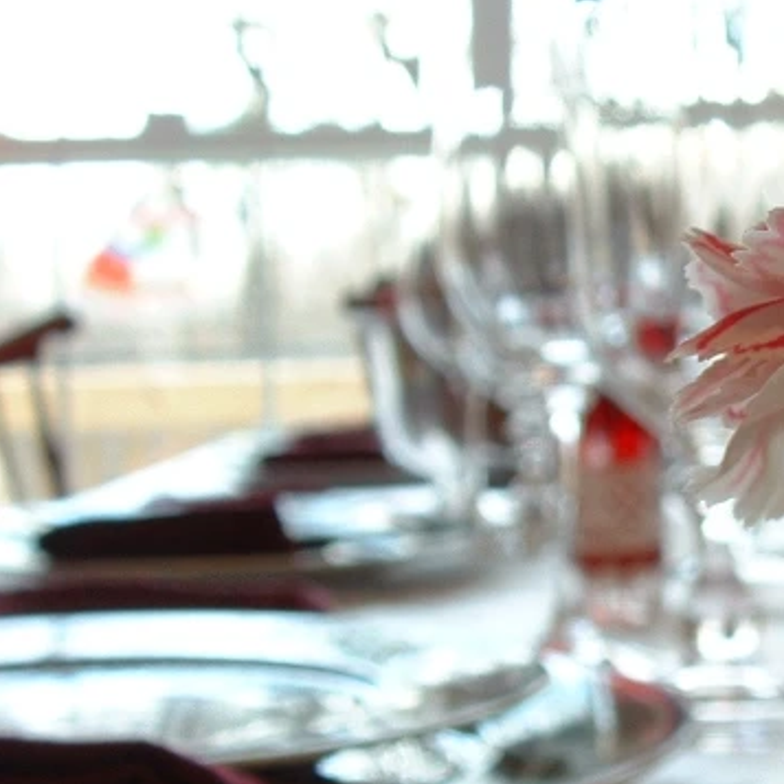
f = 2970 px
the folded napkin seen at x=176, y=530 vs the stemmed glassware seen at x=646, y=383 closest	The stemmed glassware
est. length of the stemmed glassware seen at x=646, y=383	19.5 cm
